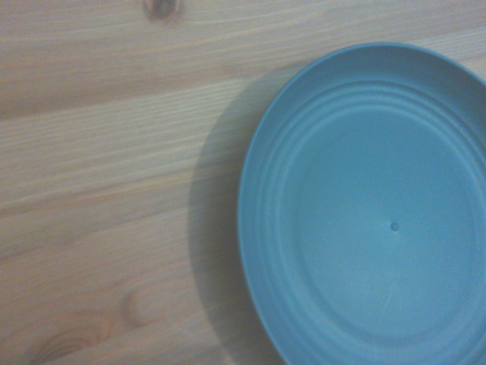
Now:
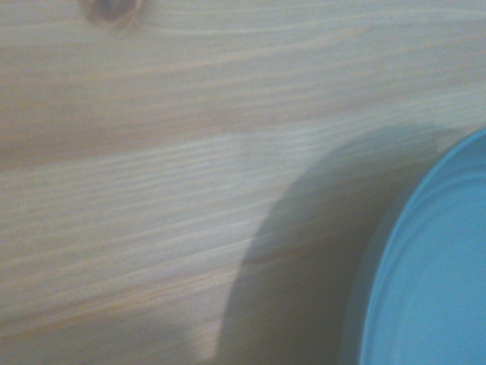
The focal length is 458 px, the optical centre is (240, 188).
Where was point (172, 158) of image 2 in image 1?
[200, 95]
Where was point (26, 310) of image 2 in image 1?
[124, 176]
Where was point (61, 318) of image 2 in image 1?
[143, 182]
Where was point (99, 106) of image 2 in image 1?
[157, 66]
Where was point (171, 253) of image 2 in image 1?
[203, 150]
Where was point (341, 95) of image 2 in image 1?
[310, 54]
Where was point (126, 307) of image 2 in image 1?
[178, 179]
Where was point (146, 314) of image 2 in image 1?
[191, 184]
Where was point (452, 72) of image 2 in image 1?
[396, 36]
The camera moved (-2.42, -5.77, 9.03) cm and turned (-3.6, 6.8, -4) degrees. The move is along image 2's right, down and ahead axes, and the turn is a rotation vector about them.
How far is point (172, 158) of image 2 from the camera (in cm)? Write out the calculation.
Match in image 1: (200, 95)
Lens distortion: small
Without the rotation = (200, 95) rotated by (3.6, -6.8, 4) degrees = (151, 58)
Shift in y = 58 − 158 = -100 px
Pixels from centre = 58 − 188 = -130 px
Depth = (focal length × move down − pixels from centre × move ahead) ÷ shift = (458 × (-5.77) − (-130) × 9.03) ÷ (-100) = (-2642.66 − (-1173.9)) ÷ (-100) = -1468.76 ÷ (-100) = 14.7 cm
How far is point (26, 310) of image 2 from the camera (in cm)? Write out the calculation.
Match in image 1: (124, 176)
Lens distortion: small
Without the rotation = (124, 176) rotated by (3.6, -6.8, 4) degrees = (66, 136)
Shift in y = 136 − 310 = -174 px
Pixels from centre = 136 − 188 = -52 px
Depth = (focal length × move down − pixels from centre × move ahead) ÷ shift = (458 × (-5.77) − (-52) × 9.03) ÷ (-174) = (-2642.66 − (-469.56)) ÷ (-174) = -2173.1 ÷ (-174) = 12.5 cm
